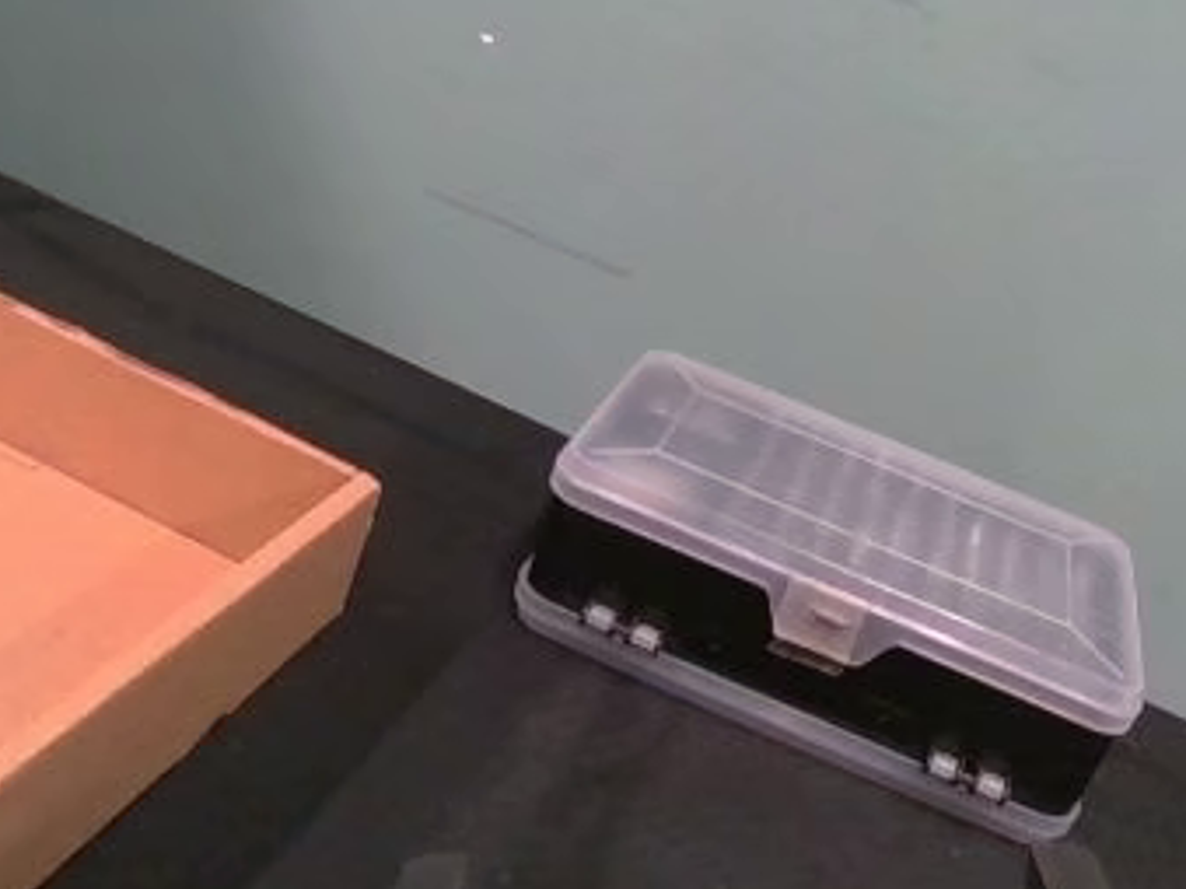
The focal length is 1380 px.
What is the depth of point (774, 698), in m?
0.349
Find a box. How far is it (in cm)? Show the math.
Location: (753, 551)
Endpoints: (553, 471), (1136, 717)
Apparent span = √((1136 − 553)² + (717 − 471)²) = 633 px
Real span ≈ 15.1 cm
Depth = focal length × real span / apparent span = 1380 × 15.1 / 633 = 32.9 cm
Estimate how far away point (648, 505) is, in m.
0.340
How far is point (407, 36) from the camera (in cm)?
71.8
